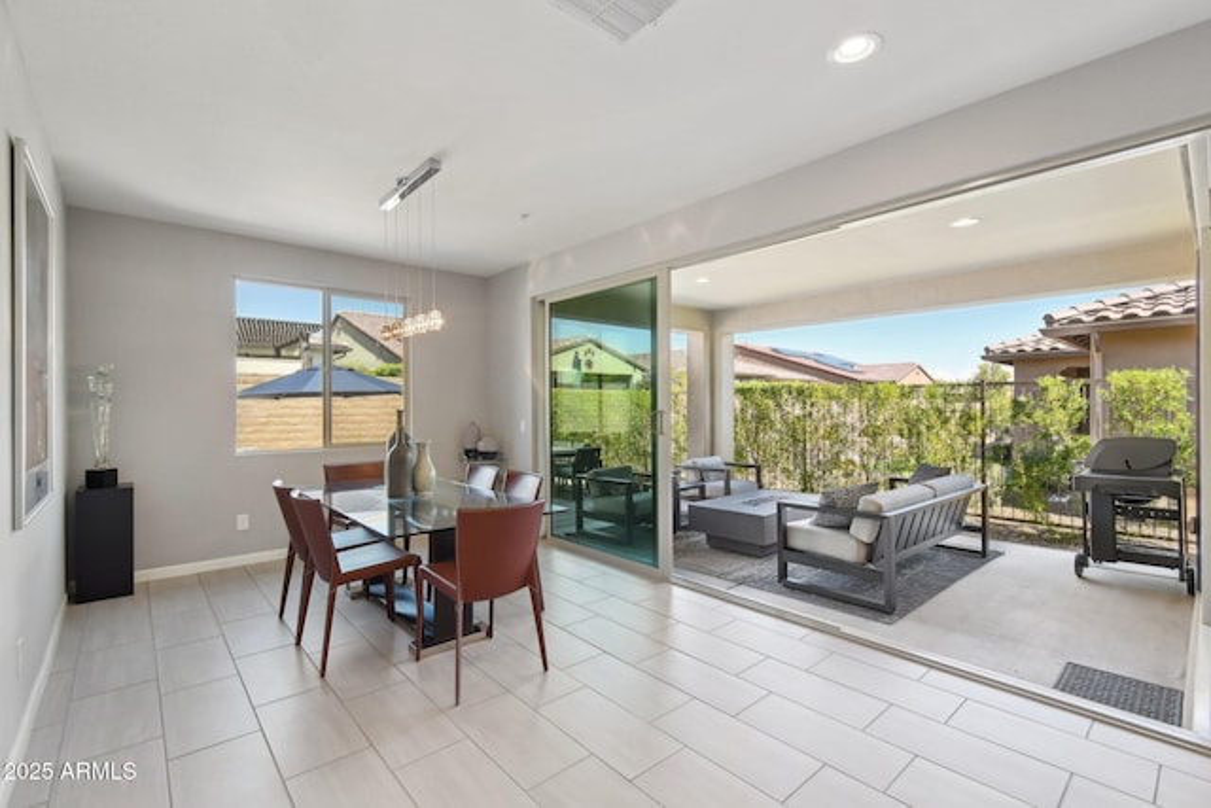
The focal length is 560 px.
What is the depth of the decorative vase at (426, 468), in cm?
362.7
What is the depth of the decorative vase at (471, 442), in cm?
590.2
